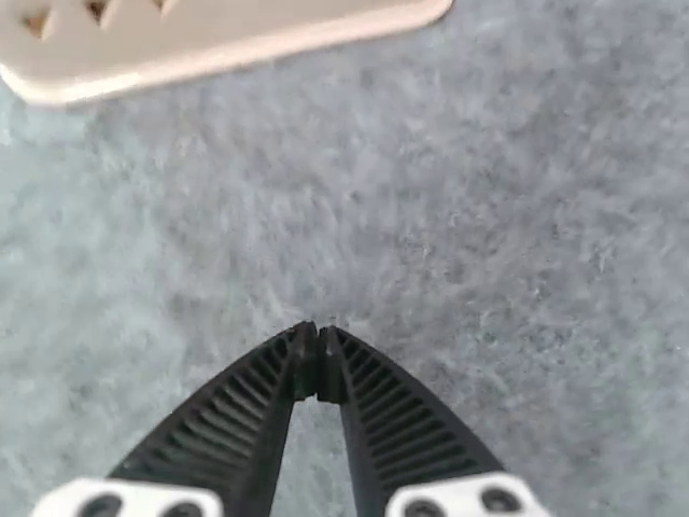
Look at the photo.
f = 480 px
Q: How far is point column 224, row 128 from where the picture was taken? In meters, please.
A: 0.146 m.
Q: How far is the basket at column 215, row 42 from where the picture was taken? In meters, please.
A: 0.148 m.
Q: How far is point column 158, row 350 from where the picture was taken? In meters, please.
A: 0.137 m.
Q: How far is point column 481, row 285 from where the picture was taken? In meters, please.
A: 0.141 m.
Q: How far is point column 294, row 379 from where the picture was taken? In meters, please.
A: 0.114 m.
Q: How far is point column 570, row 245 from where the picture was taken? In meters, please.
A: 0.142 m.
